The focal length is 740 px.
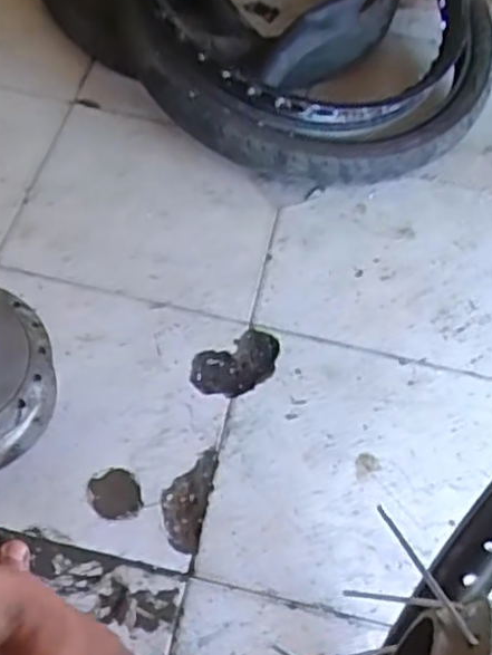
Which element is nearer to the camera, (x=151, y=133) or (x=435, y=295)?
(x=435, y=295)

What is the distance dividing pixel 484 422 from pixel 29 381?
0.469 meters

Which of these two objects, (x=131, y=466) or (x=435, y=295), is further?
(x=435, y=295)

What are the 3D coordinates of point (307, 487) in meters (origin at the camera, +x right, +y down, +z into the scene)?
(0.060, 0.157, 0.718)

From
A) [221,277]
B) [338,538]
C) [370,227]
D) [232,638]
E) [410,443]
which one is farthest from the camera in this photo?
[370,227]

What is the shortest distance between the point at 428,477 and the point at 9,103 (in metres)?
0.717

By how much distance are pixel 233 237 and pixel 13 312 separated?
30.4 centimetres

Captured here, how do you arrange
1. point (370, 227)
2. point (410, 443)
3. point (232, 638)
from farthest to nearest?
point (370, 227) → point (410, 443) → point (232, 638)

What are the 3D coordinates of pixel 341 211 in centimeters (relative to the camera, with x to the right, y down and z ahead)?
(11.7, -14.0, 96.3)

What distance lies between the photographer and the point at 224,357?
0.800 meters

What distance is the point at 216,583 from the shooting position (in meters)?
0.644

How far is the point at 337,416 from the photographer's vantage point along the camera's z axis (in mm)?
771

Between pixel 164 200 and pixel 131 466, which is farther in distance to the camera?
pixel 164 200

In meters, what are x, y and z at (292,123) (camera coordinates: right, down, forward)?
(0.055, -0.246, 0.962)

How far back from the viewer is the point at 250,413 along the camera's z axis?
0.757 meters

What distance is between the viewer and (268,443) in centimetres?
74.0

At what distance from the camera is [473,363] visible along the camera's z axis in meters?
0.841

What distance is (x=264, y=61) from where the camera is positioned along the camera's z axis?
3.349 ft

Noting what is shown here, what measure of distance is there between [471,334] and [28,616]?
0.626 meters

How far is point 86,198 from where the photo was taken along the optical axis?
910 mm

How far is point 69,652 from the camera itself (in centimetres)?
38.4

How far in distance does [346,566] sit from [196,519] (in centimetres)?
14.5

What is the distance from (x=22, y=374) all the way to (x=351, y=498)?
334 millimetres
